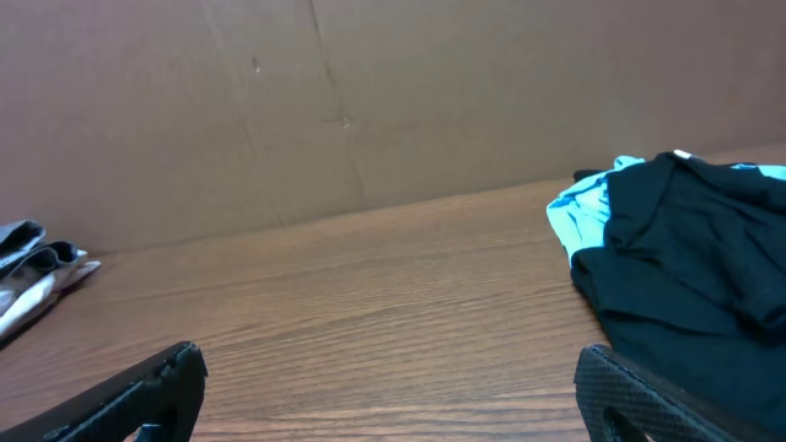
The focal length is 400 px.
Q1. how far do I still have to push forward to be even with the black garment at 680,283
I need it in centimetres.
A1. roughly 19.4 centimeters

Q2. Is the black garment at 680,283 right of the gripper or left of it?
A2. right

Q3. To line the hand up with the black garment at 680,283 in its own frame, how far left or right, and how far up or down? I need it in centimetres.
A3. 23.0 centimeters right / 10.5 centimeters down

